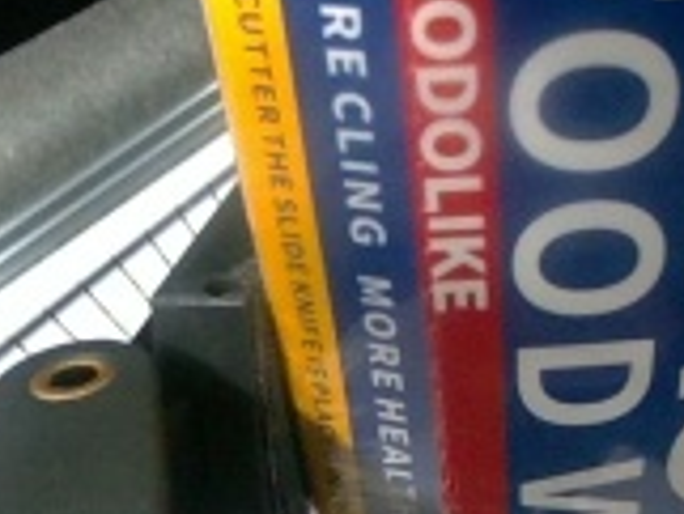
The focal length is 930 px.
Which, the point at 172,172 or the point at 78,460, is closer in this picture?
the point at 78,460

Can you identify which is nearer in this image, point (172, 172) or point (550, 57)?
point (550, 57)

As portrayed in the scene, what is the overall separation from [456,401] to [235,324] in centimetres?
1.8

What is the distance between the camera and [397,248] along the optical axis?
65 millimetres

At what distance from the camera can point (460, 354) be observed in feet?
0.230

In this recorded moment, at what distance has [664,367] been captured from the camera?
69mm

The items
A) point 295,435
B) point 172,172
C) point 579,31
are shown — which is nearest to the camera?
point 579,31

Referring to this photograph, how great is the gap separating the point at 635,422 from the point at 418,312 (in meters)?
0.021

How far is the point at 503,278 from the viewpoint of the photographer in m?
0.065

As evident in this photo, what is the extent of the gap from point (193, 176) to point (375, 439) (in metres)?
0.472

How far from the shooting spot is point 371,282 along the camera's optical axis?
0.220ft

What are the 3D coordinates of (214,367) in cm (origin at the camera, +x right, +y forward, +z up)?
(-1.0, 7.7, -0.9)

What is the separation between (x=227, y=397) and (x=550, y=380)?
1.02 inches

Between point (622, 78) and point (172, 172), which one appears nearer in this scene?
point (622, 78)

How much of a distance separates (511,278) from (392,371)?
0.013 metres

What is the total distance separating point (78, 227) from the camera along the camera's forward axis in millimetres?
536

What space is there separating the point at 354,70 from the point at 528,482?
40mm

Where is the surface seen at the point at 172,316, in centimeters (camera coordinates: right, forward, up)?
(-1.3, 7.7, -0.4)

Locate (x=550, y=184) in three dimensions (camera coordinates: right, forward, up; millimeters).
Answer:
(14, 60, 5)

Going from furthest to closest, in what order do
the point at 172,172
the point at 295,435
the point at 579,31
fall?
the point at 172,172 → the point at 295,435 → the point at 579,31

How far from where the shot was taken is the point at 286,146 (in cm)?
6.2

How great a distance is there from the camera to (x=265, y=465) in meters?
0.080

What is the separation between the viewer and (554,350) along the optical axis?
0.069 meters
